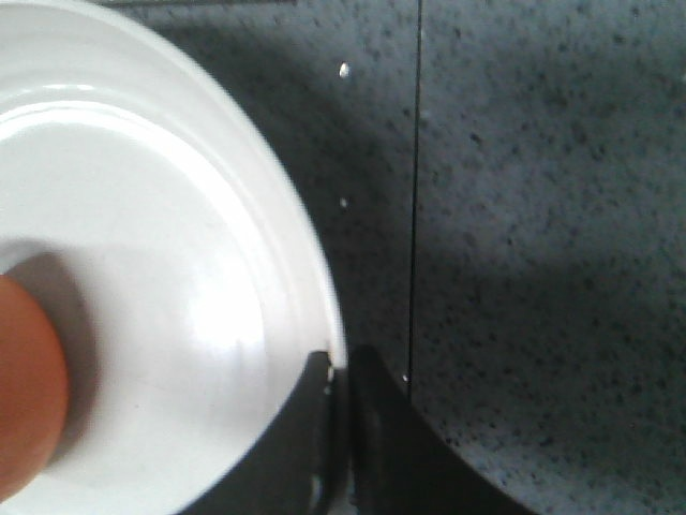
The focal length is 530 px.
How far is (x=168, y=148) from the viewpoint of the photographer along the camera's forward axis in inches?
5.97

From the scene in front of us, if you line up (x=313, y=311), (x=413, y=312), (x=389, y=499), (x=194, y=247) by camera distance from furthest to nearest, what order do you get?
1. (x=413, y=312)
2. (x=194, y=247)
3. (x=313, y=311)
4. (x=389, y=499)

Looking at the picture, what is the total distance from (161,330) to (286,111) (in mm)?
87

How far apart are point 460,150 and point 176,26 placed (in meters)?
0.117

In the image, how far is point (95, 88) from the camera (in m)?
0.150

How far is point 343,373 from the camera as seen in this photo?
104 millimetres

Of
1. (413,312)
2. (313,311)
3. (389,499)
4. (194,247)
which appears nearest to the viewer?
(389,499)

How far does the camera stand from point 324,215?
0.185 metres

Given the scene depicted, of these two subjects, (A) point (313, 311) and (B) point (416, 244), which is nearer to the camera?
(A) point (313, 311)

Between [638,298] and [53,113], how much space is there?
0.184 m

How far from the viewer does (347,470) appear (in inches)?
4.33

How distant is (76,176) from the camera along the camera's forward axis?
0.528 ft

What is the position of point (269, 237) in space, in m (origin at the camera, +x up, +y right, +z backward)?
(0.002, -0.019, -0.144)

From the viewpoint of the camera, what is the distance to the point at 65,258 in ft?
0.545

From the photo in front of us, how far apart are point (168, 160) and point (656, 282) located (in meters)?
0.149

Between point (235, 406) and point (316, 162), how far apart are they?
8.5cm

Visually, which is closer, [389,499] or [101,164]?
[389,499]

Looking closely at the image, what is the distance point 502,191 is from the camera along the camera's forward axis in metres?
0.171

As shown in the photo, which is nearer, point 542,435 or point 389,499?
point 389,499

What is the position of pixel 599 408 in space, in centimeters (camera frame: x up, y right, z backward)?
(-5.0, 7.9, -16.2)

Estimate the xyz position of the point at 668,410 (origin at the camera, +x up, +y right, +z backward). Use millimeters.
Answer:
(-49, 97, -158)

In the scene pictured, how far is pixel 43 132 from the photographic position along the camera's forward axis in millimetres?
161

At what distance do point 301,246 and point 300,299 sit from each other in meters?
0.015
